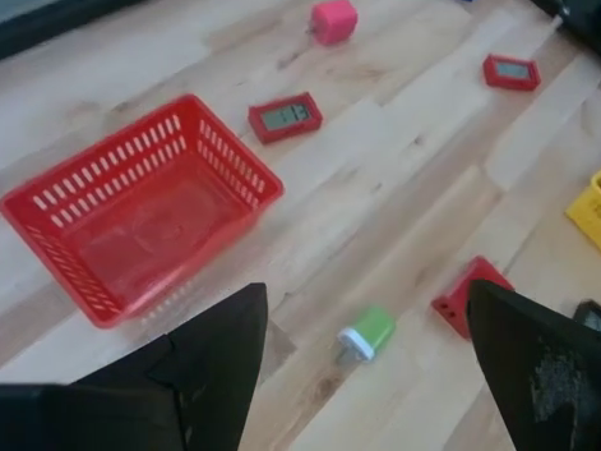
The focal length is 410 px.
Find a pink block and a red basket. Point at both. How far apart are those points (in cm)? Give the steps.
Pink block: at (333, 33), depth ≈ 44.2 cm
Red basket: at (125, 217), depth ≈ 32.9 cm
Gap across the image ≈ 26.0 cm
Depth gap = 44.2 - 32.9 = 11.3 cm
Straight-line distance = √(gap across the image² + depth gap²) = √(26.0² + 11.3²) = 28.3 cm
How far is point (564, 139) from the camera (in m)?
0.478
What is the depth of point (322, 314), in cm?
33.7
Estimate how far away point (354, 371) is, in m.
0.324
